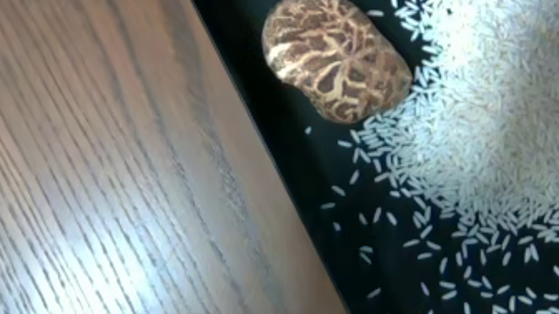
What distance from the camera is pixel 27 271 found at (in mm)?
244

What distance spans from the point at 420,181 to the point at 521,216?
0.05 m

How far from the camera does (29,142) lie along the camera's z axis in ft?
0.81

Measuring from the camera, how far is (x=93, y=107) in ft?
0.81

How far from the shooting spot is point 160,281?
9.59 inches

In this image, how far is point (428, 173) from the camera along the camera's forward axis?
0.24 metres

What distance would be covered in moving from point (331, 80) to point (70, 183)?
0.420 ft

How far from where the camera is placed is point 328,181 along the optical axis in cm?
24.1

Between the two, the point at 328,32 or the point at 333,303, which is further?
the point at 333,303

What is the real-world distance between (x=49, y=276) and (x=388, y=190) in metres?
0.16

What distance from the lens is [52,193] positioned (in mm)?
246

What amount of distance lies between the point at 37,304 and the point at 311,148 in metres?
0.15

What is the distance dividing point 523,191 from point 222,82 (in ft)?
0.46

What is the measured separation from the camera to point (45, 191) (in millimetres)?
246

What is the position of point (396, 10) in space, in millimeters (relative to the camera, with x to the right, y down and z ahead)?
(50, -63, 243)

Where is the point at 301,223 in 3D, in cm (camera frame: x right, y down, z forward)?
(0.9, 2.8, 22.4)

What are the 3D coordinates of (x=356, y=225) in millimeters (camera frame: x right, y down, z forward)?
(34, 30, 240)

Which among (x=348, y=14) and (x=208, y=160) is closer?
(x=348, y=14)

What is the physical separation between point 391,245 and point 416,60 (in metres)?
0.08

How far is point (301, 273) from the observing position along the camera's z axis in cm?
24.3

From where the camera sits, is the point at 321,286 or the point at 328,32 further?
the point at 321,286
